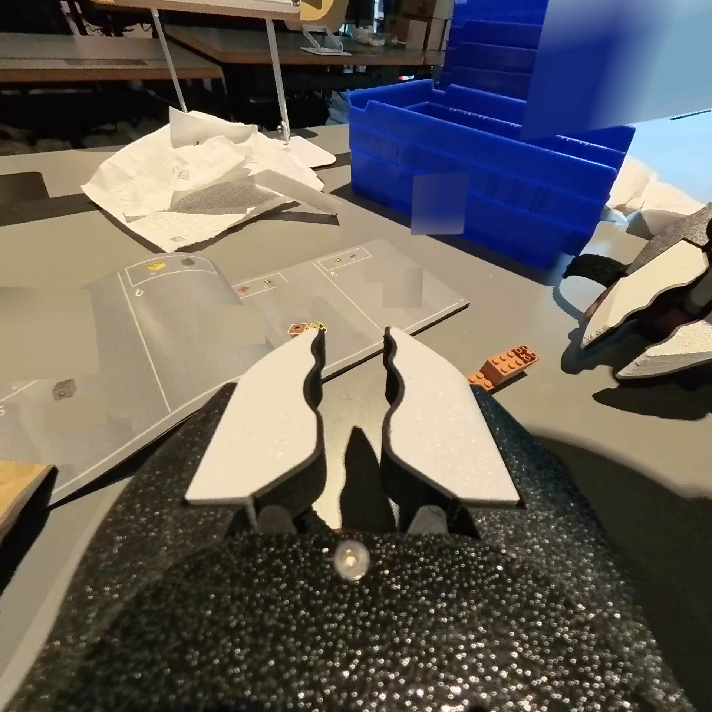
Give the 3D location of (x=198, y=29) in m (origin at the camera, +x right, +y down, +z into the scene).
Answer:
(-0.815, -1.695, 1.551)

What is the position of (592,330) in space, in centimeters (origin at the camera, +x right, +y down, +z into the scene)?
(17.0, -1.8, 21.6)

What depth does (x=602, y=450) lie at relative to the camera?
194 mm

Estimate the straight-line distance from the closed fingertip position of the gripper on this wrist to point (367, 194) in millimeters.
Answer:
326

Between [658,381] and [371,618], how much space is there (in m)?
0.309

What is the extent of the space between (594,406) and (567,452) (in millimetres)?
51

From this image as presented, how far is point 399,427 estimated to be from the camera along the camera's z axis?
0.078 metres

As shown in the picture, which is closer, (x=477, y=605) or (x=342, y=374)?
(x=477, y=605)

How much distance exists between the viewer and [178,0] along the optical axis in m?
0.343

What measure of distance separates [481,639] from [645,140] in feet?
4.295

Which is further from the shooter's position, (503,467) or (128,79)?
(128,79)

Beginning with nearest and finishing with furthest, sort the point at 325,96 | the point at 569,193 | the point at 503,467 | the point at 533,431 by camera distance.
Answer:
the point at 503,467, the point at 533,431, the point at 569,193, the point at 325,96

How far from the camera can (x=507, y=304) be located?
283mm

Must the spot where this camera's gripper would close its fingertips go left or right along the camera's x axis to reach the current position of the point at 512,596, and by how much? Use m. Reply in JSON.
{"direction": "right", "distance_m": 0.024}

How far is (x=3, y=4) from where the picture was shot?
151.4cm

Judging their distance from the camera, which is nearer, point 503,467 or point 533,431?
point 503,467

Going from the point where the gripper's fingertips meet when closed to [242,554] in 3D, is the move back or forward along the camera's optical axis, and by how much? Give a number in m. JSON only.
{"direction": "back", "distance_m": 0.094}

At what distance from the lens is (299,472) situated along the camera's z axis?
0.067 meters

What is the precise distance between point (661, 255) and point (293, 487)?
28.6cm

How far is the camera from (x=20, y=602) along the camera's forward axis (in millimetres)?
124

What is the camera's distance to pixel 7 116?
1198mm

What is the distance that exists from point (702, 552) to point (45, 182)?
65.4cm

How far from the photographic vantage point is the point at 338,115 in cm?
339.1

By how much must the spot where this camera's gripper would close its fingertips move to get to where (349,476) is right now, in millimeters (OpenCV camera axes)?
(-3, 79, 26)

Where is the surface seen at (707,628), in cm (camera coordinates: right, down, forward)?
(16.5, 12.8, 14.0)

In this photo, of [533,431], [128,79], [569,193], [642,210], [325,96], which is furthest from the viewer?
[325,96]

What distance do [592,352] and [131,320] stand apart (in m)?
0.344
